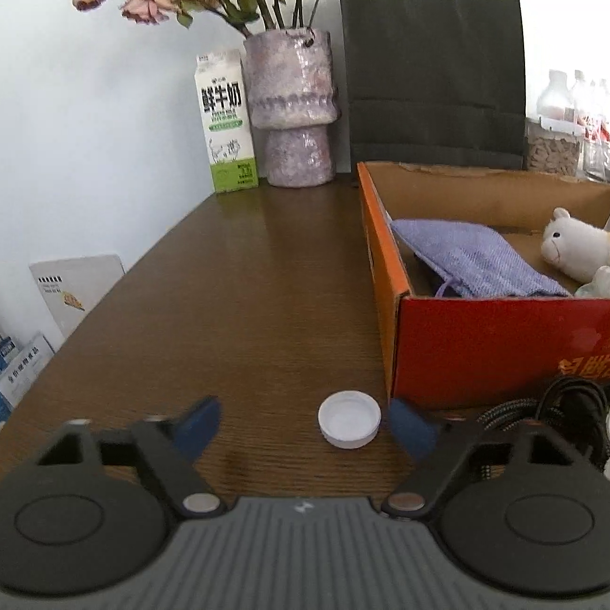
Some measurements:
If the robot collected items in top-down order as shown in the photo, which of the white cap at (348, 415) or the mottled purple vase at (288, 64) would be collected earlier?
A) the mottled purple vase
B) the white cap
A) the mottled purple vase
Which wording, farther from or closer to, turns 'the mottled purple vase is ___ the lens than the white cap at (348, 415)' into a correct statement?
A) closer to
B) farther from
B) farther from
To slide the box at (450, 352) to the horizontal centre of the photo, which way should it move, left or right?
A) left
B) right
A) left
